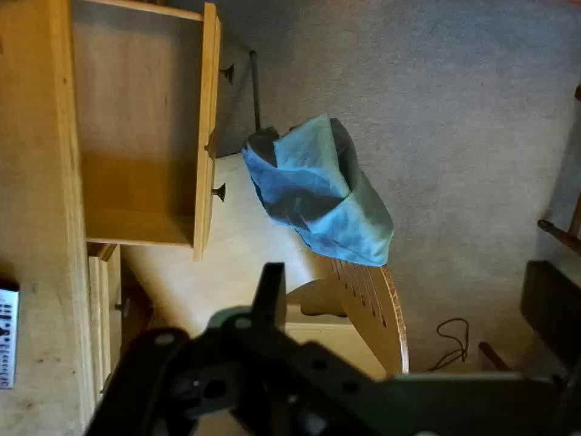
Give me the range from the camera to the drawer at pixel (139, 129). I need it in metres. 0.714 m.
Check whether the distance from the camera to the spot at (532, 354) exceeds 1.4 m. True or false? True.
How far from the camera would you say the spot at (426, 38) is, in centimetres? About 127.1 cm.
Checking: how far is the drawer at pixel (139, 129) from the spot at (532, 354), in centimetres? Roughly 184.9 cm.
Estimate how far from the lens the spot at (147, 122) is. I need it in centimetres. That's 71.1 cm.
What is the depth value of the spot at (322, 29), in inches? It's 48.8 in away.
